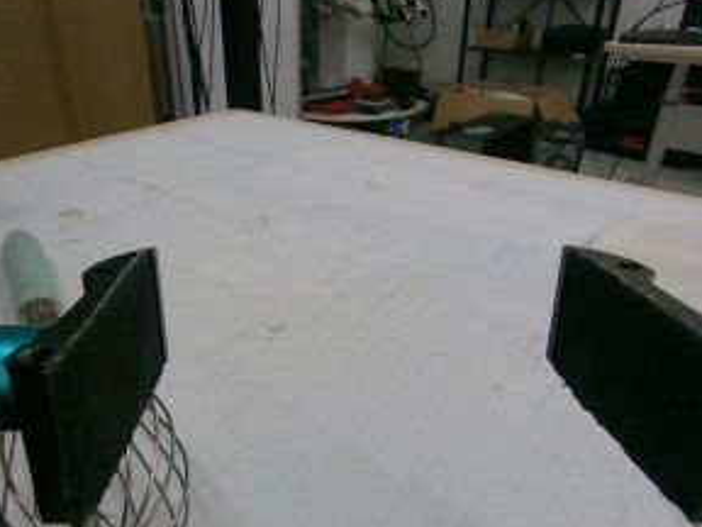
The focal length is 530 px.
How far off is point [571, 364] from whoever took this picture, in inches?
Approximately 3.9 in.
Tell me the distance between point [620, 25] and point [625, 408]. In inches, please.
Approximately 130.5 in.
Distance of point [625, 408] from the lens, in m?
Approximately 0.086 m.
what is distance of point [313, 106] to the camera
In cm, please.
Approximately 302.0 cm.
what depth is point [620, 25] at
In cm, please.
Approximately 284.7 cm.
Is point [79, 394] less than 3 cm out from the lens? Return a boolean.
False
